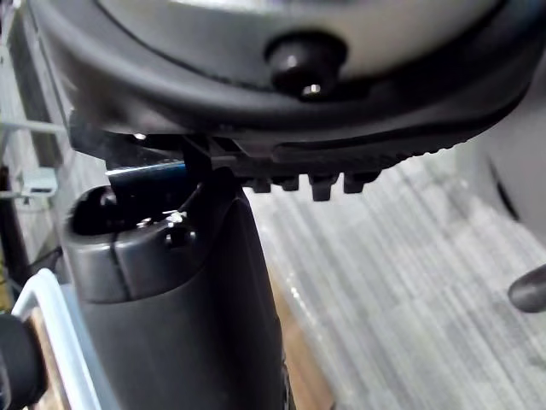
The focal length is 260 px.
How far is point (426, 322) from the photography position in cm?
66.8

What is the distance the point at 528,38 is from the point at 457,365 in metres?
0.845

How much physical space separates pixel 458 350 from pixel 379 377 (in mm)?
244

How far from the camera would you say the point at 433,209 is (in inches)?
24.04

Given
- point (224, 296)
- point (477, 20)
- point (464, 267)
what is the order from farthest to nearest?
1. point (464, 267)
2. point (224, 296)
3. point (477, 20)

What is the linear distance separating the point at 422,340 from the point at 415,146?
0.797 m

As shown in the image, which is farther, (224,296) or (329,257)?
(329,257)

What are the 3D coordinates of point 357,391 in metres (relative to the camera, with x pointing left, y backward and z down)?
(-0.251, -0.820, 0.575)

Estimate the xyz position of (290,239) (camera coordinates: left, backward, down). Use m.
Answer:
(-0.042, -0.832, 0.099)

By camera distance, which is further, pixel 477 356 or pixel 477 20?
pixel 477 356

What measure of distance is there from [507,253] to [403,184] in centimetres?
25.4

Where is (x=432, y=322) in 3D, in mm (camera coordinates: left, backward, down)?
(-396, -662, 289)

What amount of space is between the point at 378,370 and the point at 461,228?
481 mm

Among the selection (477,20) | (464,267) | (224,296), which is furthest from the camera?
(464,267)

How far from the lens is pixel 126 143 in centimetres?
6.3

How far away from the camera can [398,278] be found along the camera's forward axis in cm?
68.3

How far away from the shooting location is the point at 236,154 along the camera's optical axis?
67 mm

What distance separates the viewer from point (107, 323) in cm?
6.0

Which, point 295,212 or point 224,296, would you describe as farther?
point 295,212

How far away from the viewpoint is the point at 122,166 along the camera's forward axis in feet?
0.209

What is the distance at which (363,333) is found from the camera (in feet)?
2.522

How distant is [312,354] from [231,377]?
3.064ft

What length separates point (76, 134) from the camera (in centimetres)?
6.3
